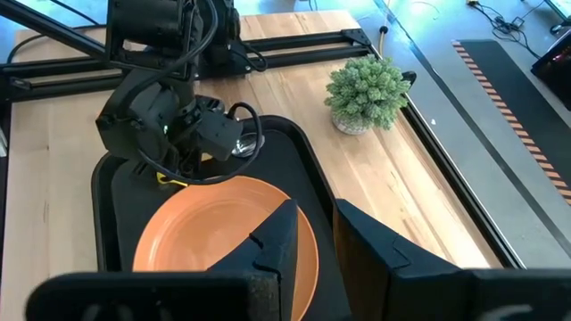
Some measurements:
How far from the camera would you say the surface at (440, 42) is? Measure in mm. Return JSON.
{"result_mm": 2330}
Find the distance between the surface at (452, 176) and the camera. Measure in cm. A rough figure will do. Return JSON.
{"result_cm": 57}
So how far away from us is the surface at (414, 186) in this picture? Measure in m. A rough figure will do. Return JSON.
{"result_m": 0.56}
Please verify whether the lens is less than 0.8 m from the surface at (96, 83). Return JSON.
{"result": true}
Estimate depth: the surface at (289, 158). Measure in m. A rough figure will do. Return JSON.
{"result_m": 0.54}
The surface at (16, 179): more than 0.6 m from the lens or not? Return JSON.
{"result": false}
